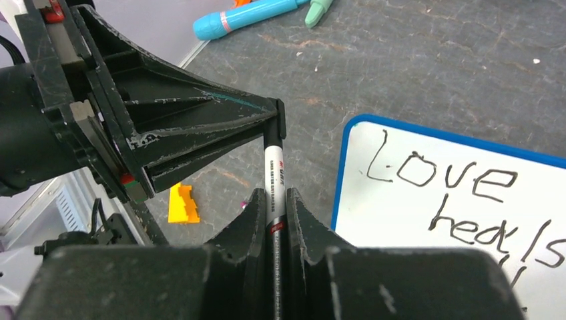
Of the marker @ (x=273, y=170) and the point at (x=461, y=230), the one in front from the camera's view is the marker @ (x=273, y=170).
Checking the point at (x=462, y=227) against the point at (x=289, y=96), the farther from the camera turns out to be the point at (x=289, y=96).
From the camera's viewpoint, the closer of the point at (x=324, y=169) and the point at (x=202, y=288) is the point at (x=202, y=288).
Measured in 3D, the distance from the marker @ (x=273, y=170) to the point at (x=179, y=199) is 35 cm.
